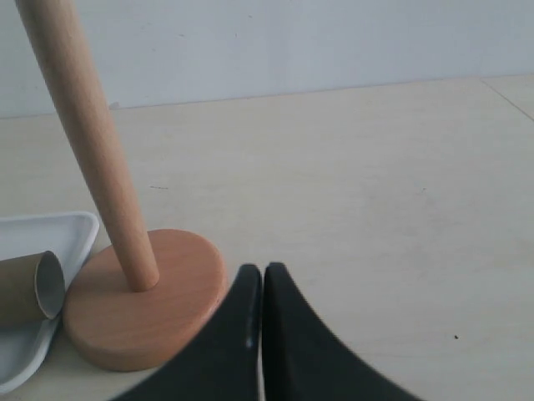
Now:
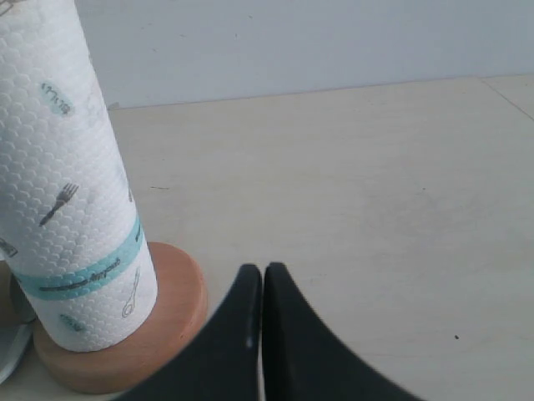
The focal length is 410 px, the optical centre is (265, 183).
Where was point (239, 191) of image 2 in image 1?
[238, 191]
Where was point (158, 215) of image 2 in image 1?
[158, 214]
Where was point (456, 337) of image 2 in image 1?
[456, 336]
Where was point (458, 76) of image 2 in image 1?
[457, 77]
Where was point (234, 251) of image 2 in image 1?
[234, 250]
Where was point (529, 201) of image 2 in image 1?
[528, 202]
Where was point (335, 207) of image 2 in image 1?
[335, 207]
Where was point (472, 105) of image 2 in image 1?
[471, 106]
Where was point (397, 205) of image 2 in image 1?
[396, 206]
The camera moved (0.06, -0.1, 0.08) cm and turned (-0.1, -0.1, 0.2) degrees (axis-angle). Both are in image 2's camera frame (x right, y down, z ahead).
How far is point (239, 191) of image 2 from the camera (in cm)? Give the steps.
In image 1: (238, 191)
Lens distortion: small
Without the rotation = (238, 191) rotated by (0.1, 0.1, -0.2) degrees = (239, 190)
Parallax in y = 190 - 191 = -1 px, too small to triangulate
Depth ≈ 44.3 cm
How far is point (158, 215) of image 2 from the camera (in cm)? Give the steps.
In image 1: (158, 214)
Lens distortion: small
Without the rotation = (158, 214) rotated by (0.1, 0.1, -0.2) degrees = (159, 214)
Parallax in x = 159 - 158 = 1 px, too small to triangulate
Depth ≈ 42.2 cm
